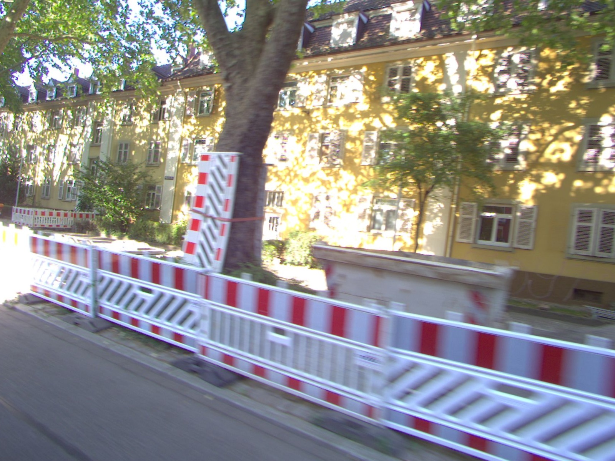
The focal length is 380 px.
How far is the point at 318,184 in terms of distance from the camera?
1887cm

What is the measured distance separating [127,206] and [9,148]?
23549mm

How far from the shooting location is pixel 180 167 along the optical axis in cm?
2381

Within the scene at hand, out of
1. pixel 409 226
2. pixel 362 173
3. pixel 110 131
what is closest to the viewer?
pixel 409 226

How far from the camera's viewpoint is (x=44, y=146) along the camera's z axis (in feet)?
108

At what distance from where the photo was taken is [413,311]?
3.80 metres

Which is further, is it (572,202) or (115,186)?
(115,186)

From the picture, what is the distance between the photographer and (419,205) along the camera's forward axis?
14.1 m

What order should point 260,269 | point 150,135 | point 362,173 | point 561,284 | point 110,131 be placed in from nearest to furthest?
point 260,269
point 561,284
point 362,173
point 150,135
point 110,131

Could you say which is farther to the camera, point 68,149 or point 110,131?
point 68,149

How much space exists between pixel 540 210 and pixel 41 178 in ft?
123

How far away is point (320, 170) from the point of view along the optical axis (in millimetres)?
18878

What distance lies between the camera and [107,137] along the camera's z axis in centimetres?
2839

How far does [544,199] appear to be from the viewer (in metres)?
14.3

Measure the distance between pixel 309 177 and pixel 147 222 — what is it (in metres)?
9.87

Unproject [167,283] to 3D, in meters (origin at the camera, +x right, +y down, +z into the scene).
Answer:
(-1.63, 0.59, 4.35)

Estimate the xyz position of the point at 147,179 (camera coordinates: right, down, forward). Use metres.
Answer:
(-11.07, -3.35, 26.01)

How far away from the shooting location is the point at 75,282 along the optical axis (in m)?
5.89

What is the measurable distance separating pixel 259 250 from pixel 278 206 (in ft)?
48.0

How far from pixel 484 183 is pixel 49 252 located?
38.7ft

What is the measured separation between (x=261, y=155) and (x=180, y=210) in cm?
1838

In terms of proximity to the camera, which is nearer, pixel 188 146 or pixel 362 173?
pixel 362 173

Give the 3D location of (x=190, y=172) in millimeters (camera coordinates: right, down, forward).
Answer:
(-7264, -3448, 23349)
